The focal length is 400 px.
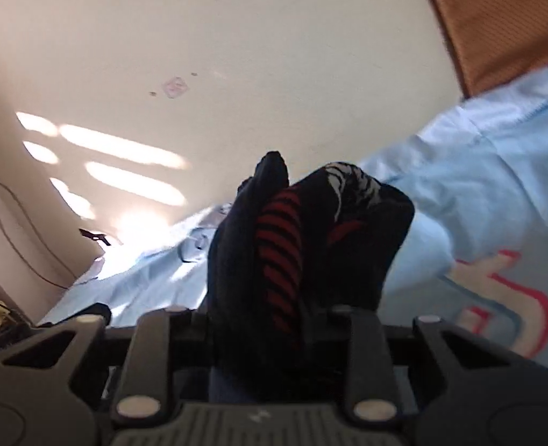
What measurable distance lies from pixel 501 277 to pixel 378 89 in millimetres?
255

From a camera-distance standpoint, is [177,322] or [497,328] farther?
[497,328]

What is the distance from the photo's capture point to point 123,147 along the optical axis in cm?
54.1

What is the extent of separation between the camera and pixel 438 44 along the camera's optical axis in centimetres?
35.1

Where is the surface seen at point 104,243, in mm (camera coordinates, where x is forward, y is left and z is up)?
(682, 313, -40)

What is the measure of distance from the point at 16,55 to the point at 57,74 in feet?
0.344

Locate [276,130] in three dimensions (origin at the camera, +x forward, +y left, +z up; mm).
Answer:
(463, -3, 111)

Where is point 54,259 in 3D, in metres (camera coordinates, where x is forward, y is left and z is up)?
(0.802, 0.501, -0.089)

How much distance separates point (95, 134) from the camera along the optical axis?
0.544 metres

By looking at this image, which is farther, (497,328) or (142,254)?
(142,254)

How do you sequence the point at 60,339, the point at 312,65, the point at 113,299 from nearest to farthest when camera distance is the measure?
1. the point at 60,339
2. the point at 312,65
3. the point at 113,299

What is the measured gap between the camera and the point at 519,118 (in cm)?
32.6

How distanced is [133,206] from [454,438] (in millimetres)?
607

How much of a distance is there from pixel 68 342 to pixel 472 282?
237 mm

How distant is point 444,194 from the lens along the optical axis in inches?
13.05

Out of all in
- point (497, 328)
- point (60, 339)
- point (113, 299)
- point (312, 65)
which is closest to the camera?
point (60, 339)

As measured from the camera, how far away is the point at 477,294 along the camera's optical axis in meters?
0.225

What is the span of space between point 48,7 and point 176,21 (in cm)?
22.7

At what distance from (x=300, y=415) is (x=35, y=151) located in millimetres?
716

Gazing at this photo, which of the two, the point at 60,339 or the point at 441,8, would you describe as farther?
the point at 441,8

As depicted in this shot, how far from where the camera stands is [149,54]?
0.448 metres

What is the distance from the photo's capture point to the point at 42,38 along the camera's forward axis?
0.477 metres

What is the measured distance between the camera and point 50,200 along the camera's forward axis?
0.670 meters
